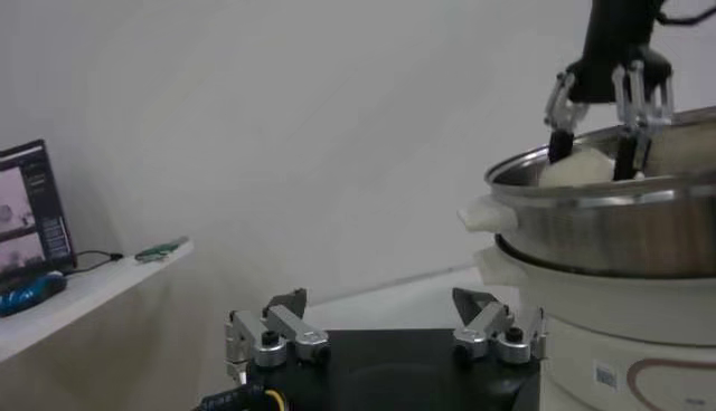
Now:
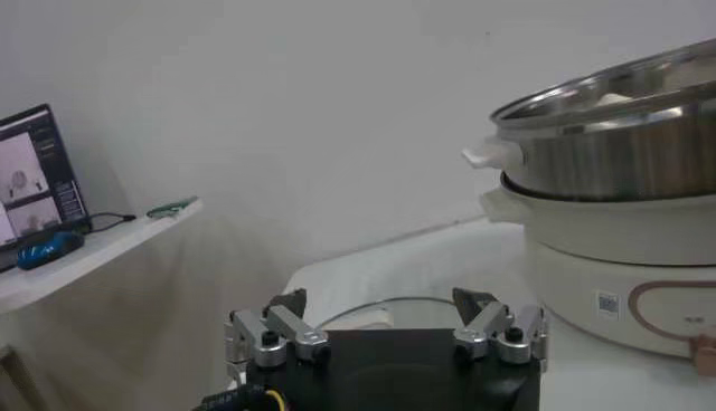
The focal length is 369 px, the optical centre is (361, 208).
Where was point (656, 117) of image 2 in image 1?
[648, 199]
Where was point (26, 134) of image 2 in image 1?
[16, 169]
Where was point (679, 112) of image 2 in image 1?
[671, 195]
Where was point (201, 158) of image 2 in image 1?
[195, 198]
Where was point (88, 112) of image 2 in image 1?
[83, 148]
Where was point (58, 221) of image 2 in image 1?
[42, 258]
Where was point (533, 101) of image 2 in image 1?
[525, 158]
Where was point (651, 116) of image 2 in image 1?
[644, 197]
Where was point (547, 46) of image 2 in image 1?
[538, 102]
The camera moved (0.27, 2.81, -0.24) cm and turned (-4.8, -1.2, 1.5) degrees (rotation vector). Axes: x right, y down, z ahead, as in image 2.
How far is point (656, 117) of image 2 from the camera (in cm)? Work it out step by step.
Same point in image 1: (648, 199)
Lens distortion: small
Without the rotation = (648, 199) rotated by (4.8, 1.2, -1.5) degrees = (662, 160)
Shift in y = 160 - 117 = 43 px
Pixels from centre = 160 - 208 = -48 px
Depth = (focal length * move down - pixels from centre * move ahead) / shift = (369 * 2.81 - (-48) * (-0.24)) / 43 = (1036.89 - 11.52) / 43 = 1025.37 / 43 = 23.8 cm
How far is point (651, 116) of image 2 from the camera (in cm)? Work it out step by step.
Same point in image 1: (644, 197)
Lens distortion: small
Without the rotation = (644, 197) rotated by (4.8, 1.2, -1.5) degrees = (658, 158)
Shift in y = 158 - 116 = 42 px
Pixels from centre = 158 - 208 = -50 px
Depth = (focal length * move down - pixels from centre * move ahead) / shift = (369 * 2.81 - (-50) * (-0.24)) / 42 = (1036.89 - 12) / 42 = 1024.89 / 42 = 24.4 cm
